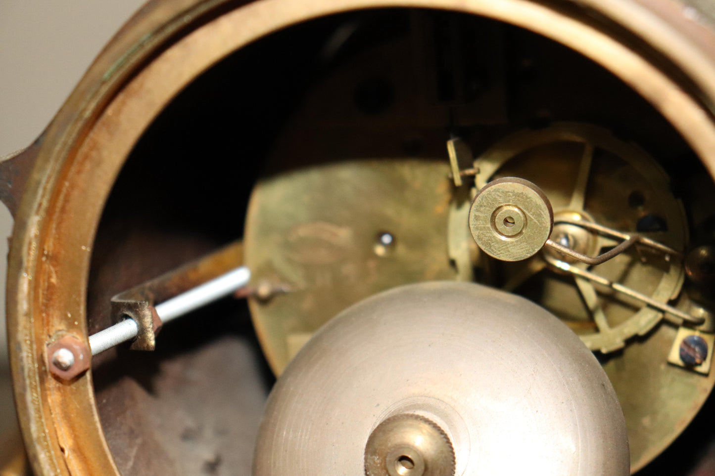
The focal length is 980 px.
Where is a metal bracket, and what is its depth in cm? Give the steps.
Location: (139, 317)
Edges: (121, 292), (155, 347)
Size in the image = √((155 - 121)² + (347 - 292)²) = 65 px
True size ≈ 1.1 cm
Depth = focal length · true size / size in the image = 980 · 1.1 / 65 = 16.6 cm
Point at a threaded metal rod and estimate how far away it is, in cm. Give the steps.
Location: (172, 309)
Edges: (89, 347), (250, 273)
Size in the image = √((250 - 89)² + (347 - 273)²) = 177 px
True size ≈ 3.5 cm
Depth = focal length · true size / size in the image = 980 · 3.5 / 177 = 19.4 cm
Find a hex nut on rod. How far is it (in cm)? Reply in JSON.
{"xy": [68, 357], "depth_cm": 15.7}
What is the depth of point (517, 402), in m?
0.15
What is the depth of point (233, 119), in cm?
22.0
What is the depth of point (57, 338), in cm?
15.8
